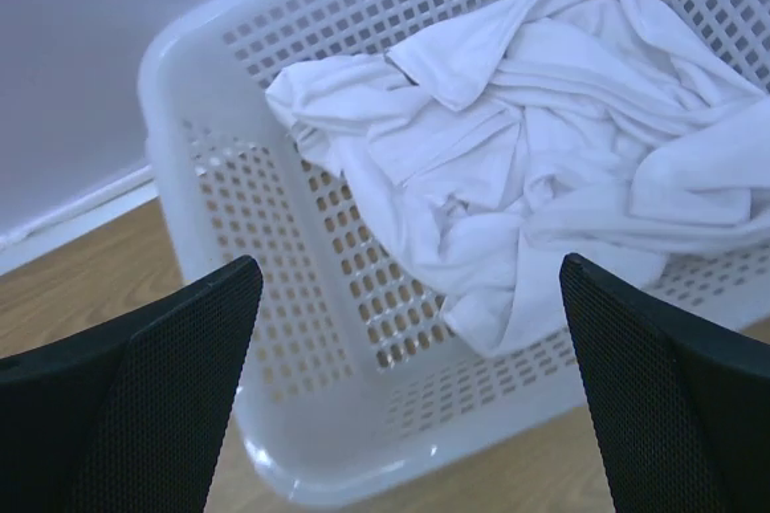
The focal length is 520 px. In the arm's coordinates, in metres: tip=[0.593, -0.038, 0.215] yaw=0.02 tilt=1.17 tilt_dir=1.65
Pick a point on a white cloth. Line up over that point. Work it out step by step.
White cloth: pixel (558, 121)
Spot straight below the gripper: (458, 311)
Error right in the image ≈ 0.066 m
Error up in the image ≈ 0.115 m
Image right, in the arm's axes = (cos(yaw), sin(yaw)) = (cos(0.02), sin(0.02)) = (1.000, 0.020)
Image up, in the arm's axes = (-sin(yaw), cos(yaw)) = (-0.020, 1.000)
Move = error right × image right + error up × image up = 0.066 × (1.000, 0.020) + 0.115 × (-0.020, 1.000) = (0.064, 0.116) m
Goal = tip + move = (0.593, -0.038) + (0.064, 0.116) = (0.657, 0.078) m
Distance to move = √(0.064² + 0.116²) = 0.132 m
Lined up before moving (within 0.02 m)? 0.132 ≥ 0.02, so no
